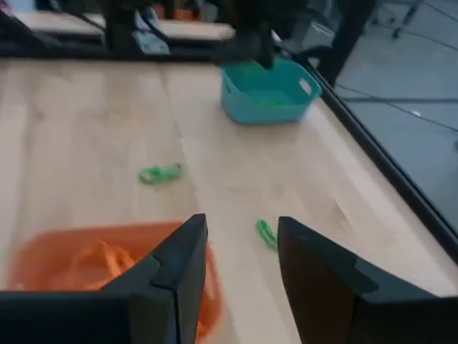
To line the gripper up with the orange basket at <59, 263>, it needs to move 15cm left.
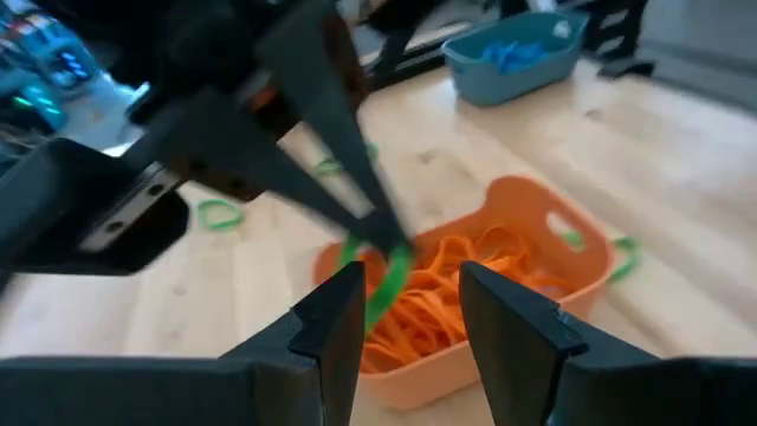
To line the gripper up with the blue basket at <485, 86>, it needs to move 11cm right.
